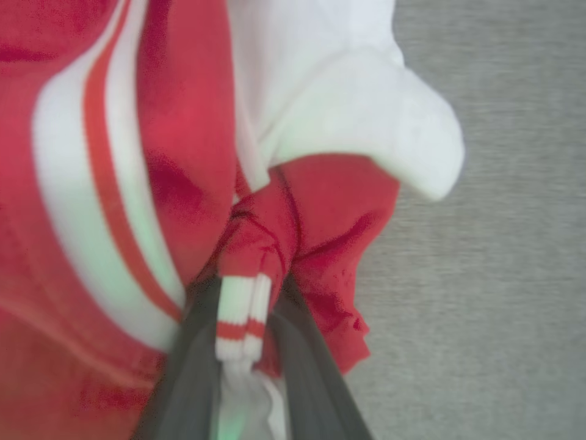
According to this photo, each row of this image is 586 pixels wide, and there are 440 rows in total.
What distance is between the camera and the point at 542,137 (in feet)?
0.378

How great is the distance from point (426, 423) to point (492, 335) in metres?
0.044

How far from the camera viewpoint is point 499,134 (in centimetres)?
11.3

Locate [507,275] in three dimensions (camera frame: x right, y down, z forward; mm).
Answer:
(79, 21, 120)

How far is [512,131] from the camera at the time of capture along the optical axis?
4.48 inches

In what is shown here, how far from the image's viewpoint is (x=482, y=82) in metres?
0.111

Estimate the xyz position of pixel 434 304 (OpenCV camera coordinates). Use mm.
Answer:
(52, 31, 118)

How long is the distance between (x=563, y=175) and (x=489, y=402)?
9.2 centimetres

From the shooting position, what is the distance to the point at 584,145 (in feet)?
0.385

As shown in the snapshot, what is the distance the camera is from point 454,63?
0.109 metres

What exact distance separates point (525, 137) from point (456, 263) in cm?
5.1

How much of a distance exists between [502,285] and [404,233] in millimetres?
43

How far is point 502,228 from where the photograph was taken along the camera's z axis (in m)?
0.117

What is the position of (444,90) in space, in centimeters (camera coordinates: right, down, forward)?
(5.3, -4.5, 10.9)

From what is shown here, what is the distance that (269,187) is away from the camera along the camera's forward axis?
9.3cm

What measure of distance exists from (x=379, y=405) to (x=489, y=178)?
95mm

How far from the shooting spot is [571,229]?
120mm
